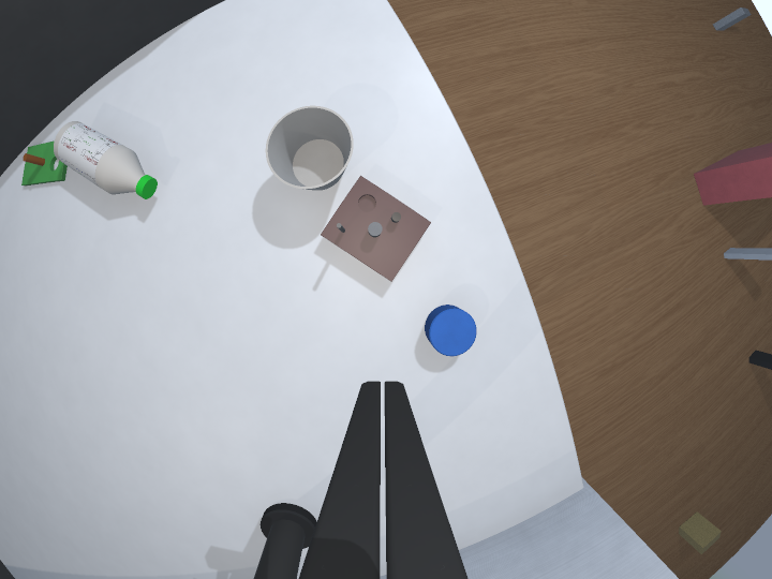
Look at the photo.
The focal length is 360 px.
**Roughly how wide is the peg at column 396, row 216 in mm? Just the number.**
10

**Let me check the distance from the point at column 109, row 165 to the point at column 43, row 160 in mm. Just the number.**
237

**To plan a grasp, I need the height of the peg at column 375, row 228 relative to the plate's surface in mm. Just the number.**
24

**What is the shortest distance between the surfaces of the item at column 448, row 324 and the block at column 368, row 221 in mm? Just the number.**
65

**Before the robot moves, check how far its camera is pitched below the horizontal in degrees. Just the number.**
85

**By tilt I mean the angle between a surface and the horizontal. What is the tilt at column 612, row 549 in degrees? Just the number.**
90

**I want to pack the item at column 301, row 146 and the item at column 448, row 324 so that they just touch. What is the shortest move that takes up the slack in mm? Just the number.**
191

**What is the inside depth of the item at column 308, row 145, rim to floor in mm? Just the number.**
72

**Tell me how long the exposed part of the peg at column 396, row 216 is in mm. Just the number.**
16

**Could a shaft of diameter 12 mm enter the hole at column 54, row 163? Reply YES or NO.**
YES

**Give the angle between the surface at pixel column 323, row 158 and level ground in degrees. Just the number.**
0

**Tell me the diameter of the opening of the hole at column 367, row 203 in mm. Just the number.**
21

